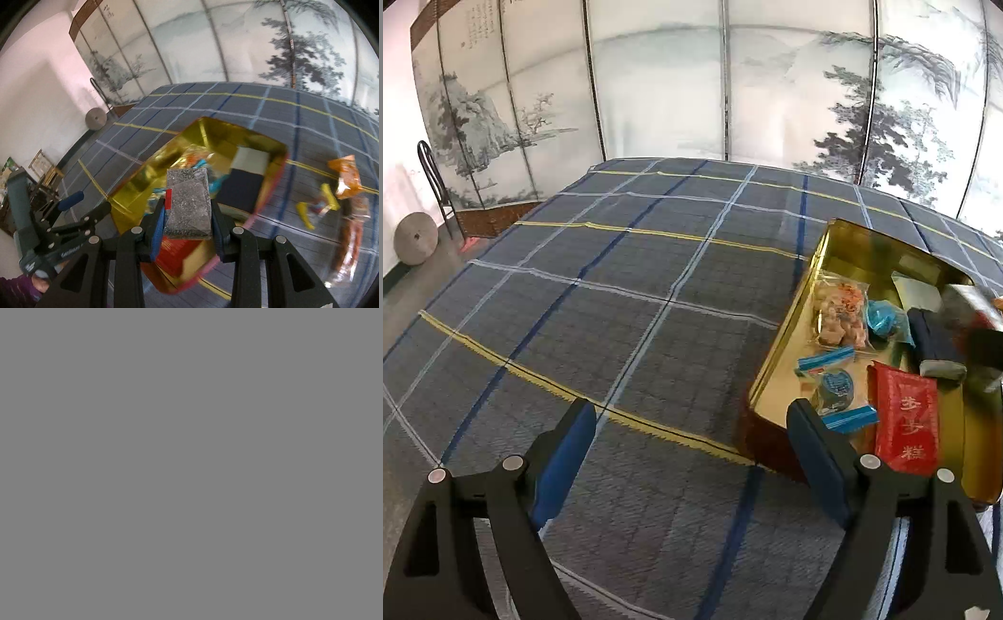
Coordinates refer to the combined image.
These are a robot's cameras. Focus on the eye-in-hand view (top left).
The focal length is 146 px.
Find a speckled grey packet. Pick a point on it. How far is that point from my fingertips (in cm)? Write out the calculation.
Where the fingertips would meet: pixel (187, 204), depth ≈ 12.9 cm
Speckled grey packet: pixel (188, 201), depth ≈ 10.6 cm
Ahead = object depth − fingertip depth = 10.6 − 12.9 = -2.3 cm
Right of the fingertips ≈ 0.0 cm
Down from the fingertips ≈ -0.8 cm
Total distance = √(ahead² + right² + down²) = √((-2.3)² + 0.0² + (-0.8)²) = 2.4 cm
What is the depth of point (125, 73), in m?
1.311
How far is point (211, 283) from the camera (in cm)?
12.9
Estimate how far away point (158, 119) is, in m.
0.433
